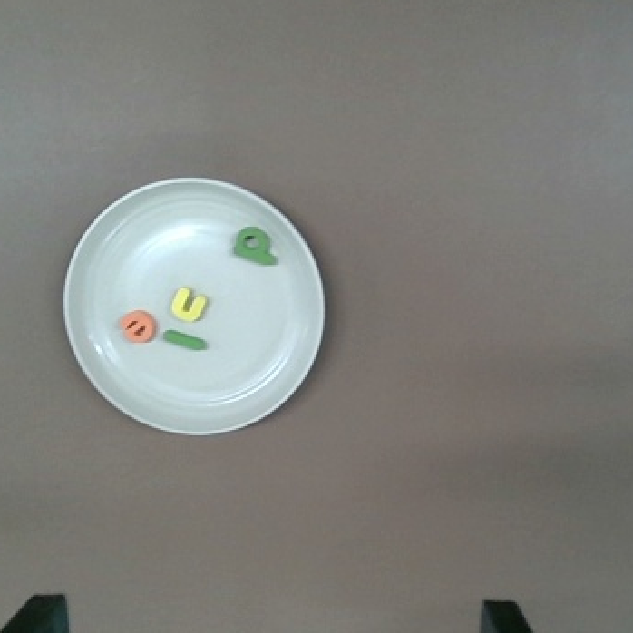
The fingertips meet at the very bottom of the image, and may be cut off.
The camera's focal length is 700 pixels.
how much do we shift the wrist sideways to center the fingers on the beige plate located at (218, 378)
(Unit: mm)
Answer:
74 left
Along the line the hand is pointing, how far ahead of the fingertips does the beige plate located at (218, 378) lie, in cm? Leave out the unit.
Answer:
41.2
